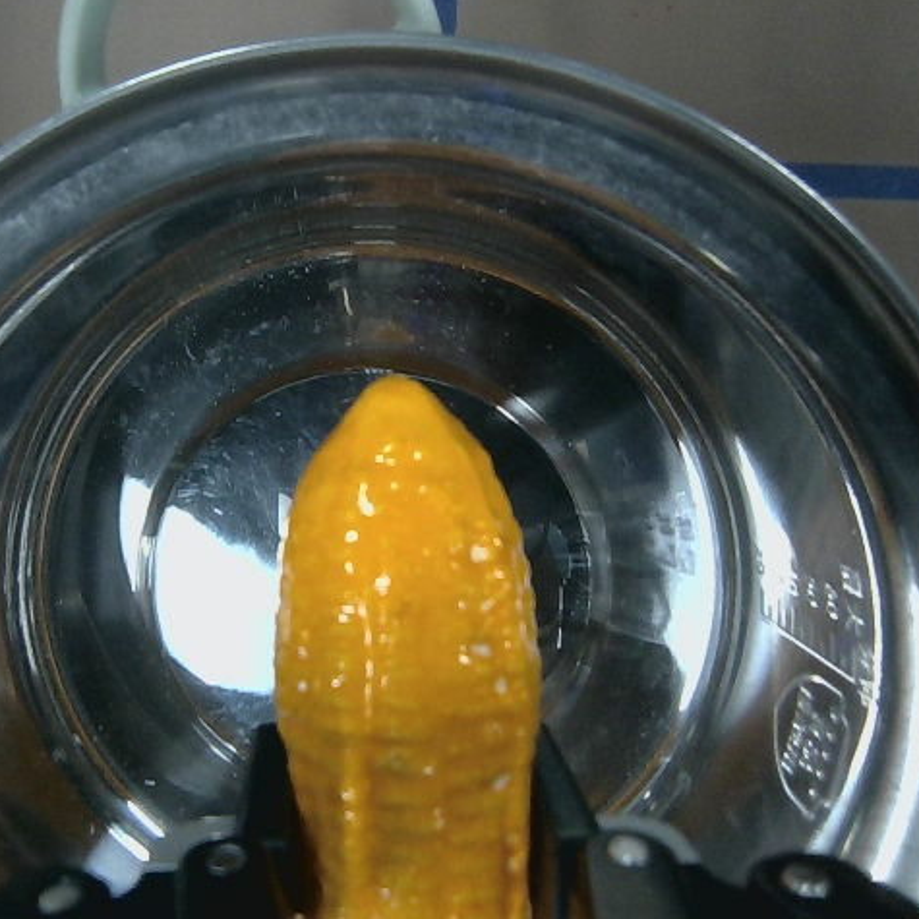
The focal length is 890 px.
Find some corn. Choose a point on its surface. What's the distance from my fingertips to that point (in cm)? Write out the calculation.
Where the fingertips would meet: pixel (401, 784), depth ≈ 16.0 cm
Corn: pixel (409, 658), depth ≈ 12.8 cm
Ahead = object depth − fingertip depth = 12.8 − 16.0 = -3.2 cm
Right of the fingertips ≈ -0.1 cm
Down from the fingertips ≈ -3.0 cm
Total distance = √(ahead² + right² + down²) = √((-3.2)² + (-0.1)² + (-3.0)²) = 4.4 cm
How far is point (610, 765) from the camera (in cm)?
25.4
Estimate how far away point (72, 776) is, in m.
0.242
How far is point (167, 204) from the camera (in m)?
0.174
